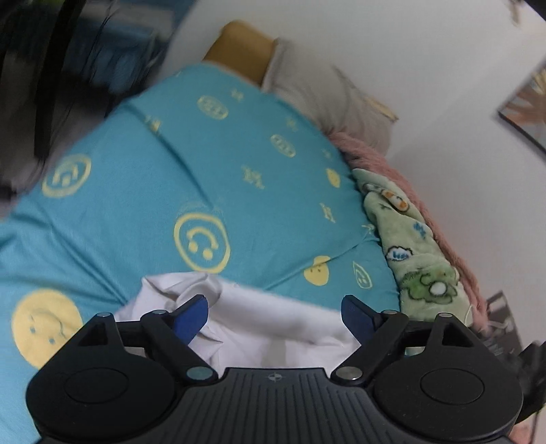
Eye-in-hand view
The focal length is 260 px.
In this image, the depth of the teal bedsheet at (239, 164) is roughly 42.9 cm.
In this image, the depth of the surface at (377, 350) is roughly 7.1 cm.
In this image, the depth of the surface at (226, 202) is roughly 34.8 cm.
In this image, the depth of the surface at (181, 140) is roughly 35.7 cm.
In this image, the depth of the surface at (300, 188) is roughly 52.8 cm.
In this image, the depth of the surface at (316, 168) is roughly 66.2 cm.
